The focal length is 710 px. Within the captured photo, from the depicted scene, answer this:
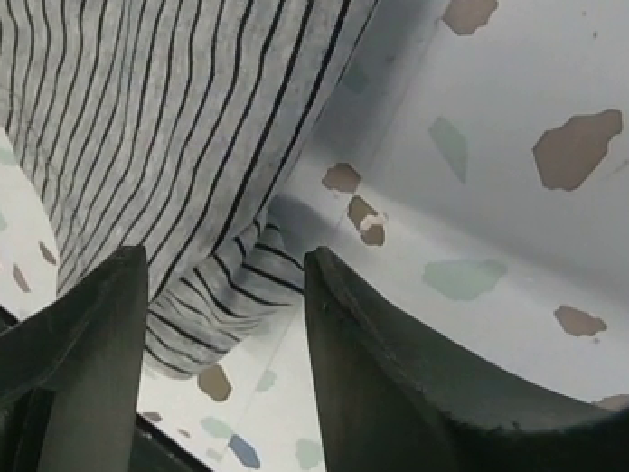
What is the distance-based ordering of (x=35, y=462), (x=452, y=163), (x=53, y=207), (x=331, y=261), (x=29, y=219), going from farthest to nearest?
(x=29, y=219), (x=53, y=207), (x=452, y=163), (x=331, y=261), (x=35, y=462)

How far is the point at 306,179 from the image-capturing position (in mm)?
178

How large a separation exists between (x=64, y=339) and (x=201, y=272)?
0.272 ft

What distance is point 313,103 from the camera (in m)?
0.141

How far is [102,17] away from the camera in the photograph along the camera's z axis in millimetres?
167

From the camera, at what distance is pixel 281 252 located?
17.7 cm

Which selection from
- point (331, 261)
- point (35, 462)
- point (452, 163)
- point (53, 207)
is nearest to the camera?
point (35, 462)

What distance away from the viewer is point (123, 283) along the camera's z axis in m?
0.117

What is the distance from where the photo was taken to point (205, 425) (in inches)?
10.33

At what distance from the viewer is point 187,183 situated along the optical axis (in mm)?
163

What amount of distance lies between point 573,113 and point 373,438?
0.285ft

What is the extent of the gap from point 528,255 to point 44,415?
119 mm

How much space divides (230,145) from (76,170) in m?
0.064

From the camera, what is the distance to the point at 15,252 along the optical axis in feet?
0.864

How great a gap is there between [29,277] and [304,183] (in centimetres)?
14.3

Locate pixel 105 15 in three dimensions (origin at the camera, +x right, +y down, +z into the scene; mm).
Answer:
(-51, -54, 167)

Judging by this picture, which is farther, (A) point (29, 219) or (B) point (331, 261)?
(A) point (29, 219)

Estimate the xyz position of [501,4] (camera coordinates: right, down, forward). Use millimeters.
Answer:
(35, -43, 134)

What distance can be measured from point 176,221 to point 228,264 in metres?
0.016

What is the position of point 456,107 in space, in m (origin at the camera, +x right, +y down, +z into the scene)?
(0.029, -0.027, 0.149)

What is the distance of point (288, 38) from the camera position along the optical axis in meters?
0.137

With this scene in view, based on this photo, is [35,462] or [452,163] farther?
[452,163]

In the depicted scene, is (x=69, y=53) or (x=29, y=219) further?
(x=29, y=219)
